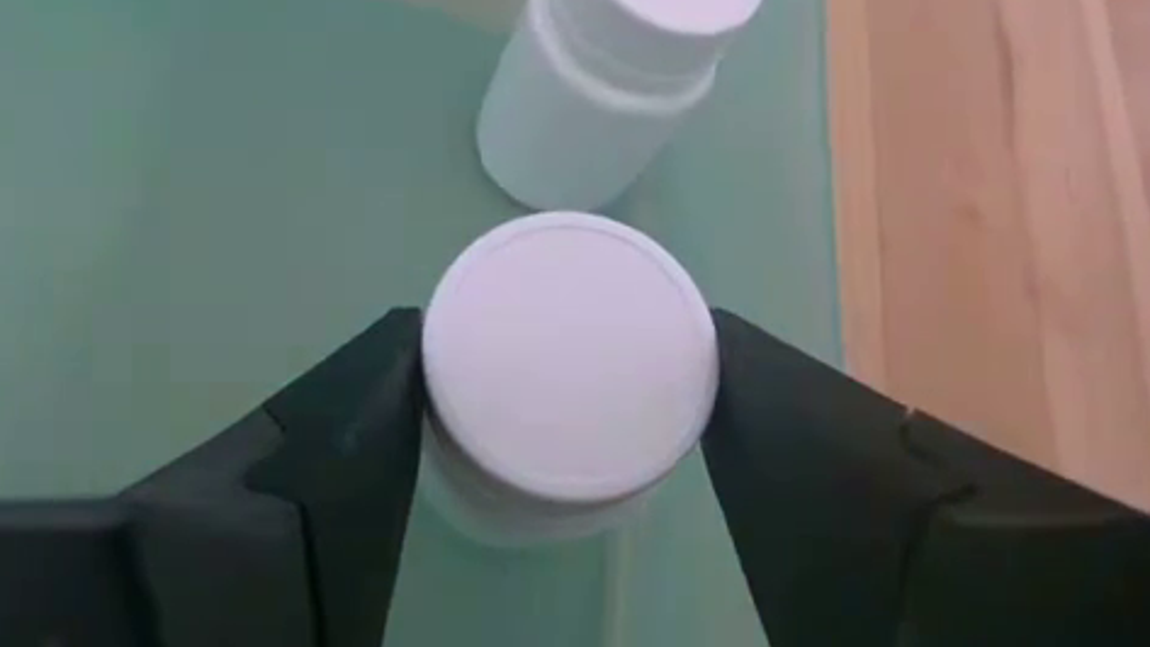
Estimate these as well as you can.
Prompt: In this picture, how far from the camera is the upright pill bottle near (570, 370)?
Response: 9.5 cm

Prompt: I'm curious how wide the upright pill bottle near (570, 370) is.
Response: 3.5 cm

